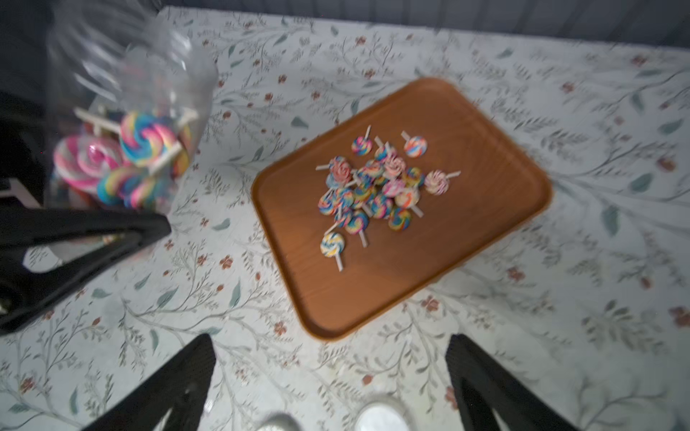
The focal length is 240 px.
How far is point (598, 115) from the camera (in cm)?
28.8
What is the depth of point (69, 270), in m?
0.112
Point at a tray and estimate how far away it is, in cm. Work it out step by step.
Location: (447, 261)
Edge pixels: (278, 268), (502, 131)
Apparent size = sqrt((502 - 278)^2 + (268 - 131)^2) = 263 px
Real size ≈ 30.6 cm
Distance = focal length * real size / apparent size = 240 * 30.6 / 263 = 27.9 cm
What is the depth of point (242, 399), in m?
0.245
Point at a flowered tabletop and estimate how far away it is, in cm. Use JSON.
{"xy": [560, 335], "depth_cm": 22.0}
